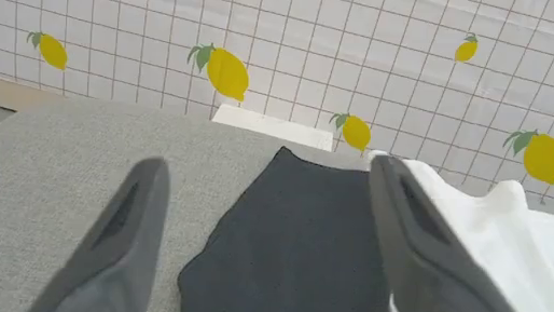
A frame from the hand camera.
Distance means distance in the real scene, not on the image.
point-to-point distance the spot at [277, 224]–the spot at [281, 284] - 2 in
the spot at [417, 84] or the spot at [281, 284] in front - The spot at [281, 284]
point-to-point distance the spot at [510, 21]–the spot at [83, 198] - 31 in
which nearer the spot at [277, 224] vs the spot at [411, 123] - The spot at [277, 224]
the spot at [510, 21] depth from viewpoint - 35 in
